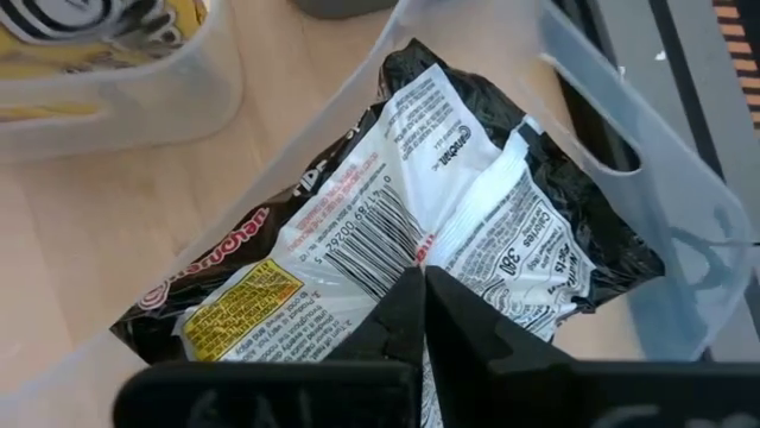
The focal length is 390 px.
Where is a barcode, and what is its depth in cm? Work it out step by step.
Pixel: (373, 255)
Endpoints: (352, 280), (407, 209)
Size in pixels = sqrt((407 - 352)**2 + (280 - 209)**2) = 90 px
Physical size ~ 2.7 cm
Depth = focal length * physical size / size in pixels = 390 * 2.7 / 90 = 11.7 cm
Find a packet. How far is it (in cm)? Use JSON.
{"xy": [444, 188], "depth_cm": 12.2}
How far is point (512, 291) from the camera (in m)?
0.124
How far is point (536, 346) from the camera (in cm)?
6.2
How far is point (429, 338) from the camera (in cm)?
9.0
